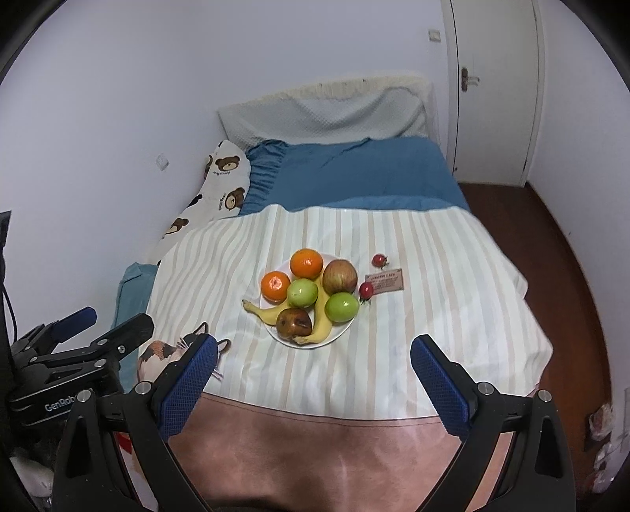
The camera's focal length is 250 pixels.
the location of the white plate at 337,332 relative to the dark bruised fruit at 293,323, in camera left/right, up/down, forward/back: 7.6 cm right, 2.2 cm down and 1.7 cm forward
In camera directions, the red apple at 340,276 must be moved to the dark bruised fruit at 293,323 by 8.1 cm left, 8.1 cm down and 2.0 cm back.
